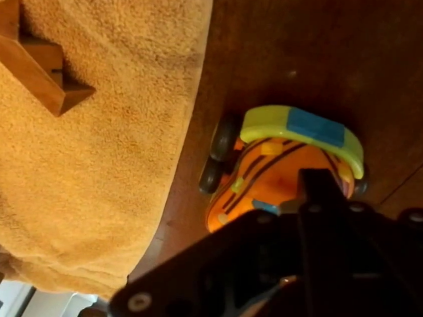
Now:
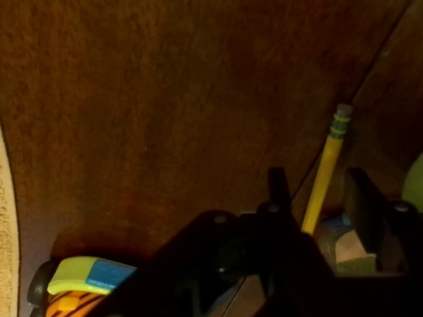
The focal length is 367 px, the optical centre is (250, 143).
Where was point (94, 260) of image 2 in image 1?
[289, 108]
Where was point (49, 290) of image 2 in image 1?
[242, 138]
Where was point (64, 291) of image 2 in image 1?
[262, 138]
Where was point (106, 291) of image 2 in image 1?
[309, 139]
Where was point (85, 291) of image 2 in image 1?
[287, 138]
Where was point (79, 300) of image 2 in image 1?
[283, 146]
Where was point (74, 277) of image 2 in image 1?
[272, 123]
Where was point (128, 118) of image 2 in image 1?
out of view
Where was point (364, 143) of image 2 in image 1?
out of view
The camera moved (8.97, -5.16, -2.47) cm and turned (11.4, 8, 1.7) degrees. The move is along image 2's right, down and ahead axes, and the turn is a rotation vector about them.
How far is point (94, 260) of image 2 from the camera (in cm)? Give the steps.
Same point in image 1: (289, 108)
Lens distortion: small
With the camera's turn undone = (289, 108) rotated by (-11.4, -8, -1.7) degrees = (237, 181)
Disparity in x = 237 - 94 = 143 px
Pixels from centre = 237 - 250 = -13 px
Depth = (focal length * move right - pixels from centre * move ahead) / disparity = (367 * 8.97 - (-13) * (-2.47)) / 143 = (3291.99 - 32.11) / 143 = 3259.88 / 143 = 22.8 cm
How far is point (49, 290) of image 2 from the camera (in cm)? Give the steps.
Same point in image 1: (242, 138)
Lens distortion: small
With the camera's turn undone = (242, 138) rotated by (-11.4, -8, -1.7) degrees = (190, 213)
Disparity in x = 190 - 49 = 141 px
Pixels from centre = 190 - 250 = -60 px
Depth = (focal length * move right - pixels from centre * move ahead) / disparity = (367 * 8.97 - (-60) * (-2.47)) / 141 = (3291.99 - 148.2) / 141 = 3143.79 / 141 = 22.3 cm
